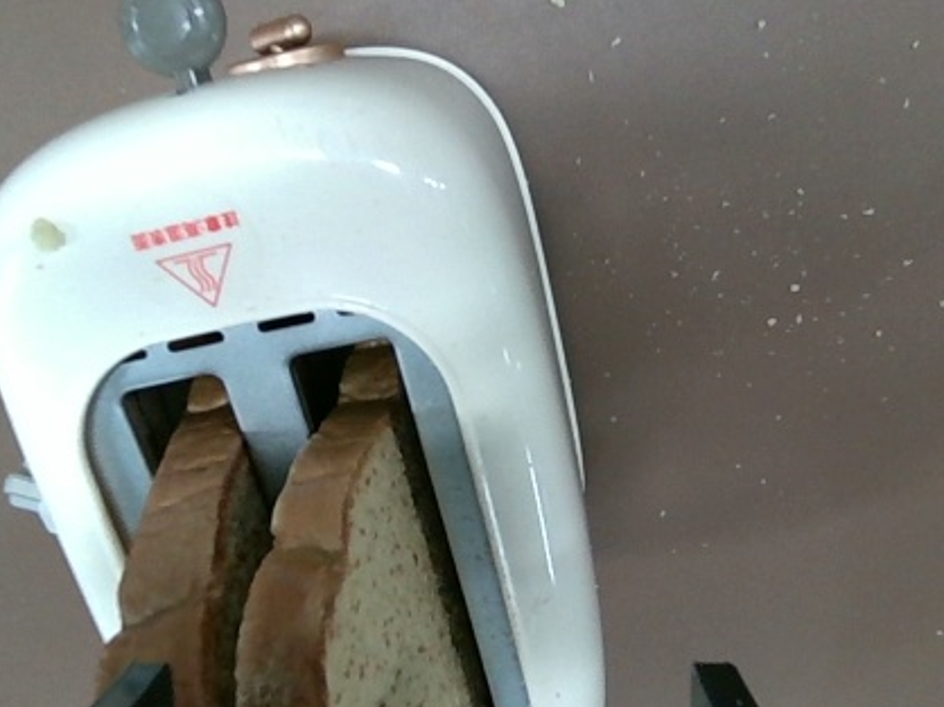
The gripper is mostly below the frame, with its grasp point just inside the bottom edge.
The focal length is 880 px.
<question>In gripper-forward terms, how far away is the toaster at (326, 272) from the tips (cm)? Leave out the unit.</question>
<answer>3.4</answer>
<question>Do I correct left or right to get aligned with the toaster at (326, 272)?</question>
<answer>left</answer>
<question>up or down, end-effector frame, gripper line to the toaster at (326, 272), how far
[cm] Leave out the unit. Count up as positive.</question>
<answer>+7.7</answer>
